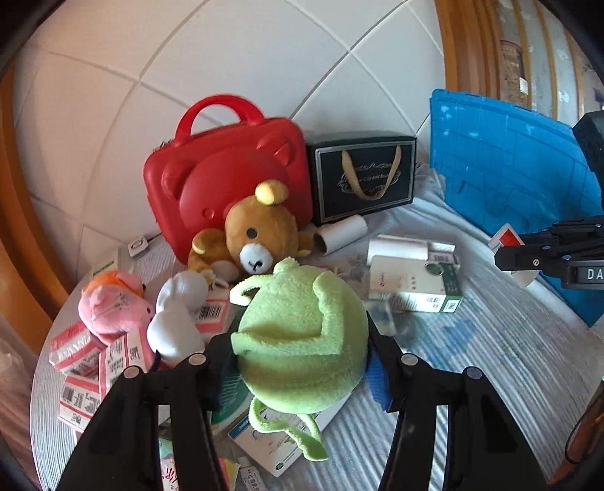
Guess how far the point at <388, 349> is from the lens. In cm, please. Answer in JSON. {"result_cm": 8.3}
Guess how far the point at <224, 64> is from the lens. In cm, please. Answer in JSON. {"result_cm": 40.9}
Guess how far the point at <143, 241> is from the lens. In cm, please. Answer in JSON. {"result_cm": 52.6}
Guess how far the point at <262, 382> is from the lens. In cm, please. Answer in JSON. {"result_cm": 7.2}
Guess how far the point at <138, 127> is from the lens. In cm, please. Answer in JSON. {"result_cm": 40.8}
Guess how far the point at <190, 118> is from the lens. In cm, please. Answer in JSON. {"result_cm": 29.7}
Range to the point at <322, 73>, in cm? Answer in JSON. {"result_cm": 50.8}
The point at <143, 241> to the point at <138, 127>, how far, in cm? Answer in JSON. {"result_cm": 30.6}
